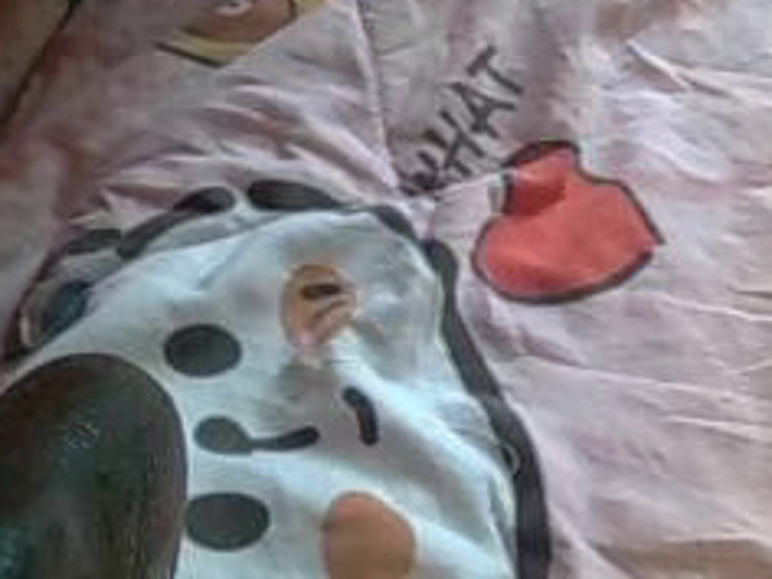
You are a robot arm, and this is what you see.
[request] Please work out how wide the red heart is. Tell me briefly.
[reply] Best guess: 4.6 cm.
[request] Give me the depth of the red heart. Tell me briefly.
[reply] Depth: 41.4 cm.
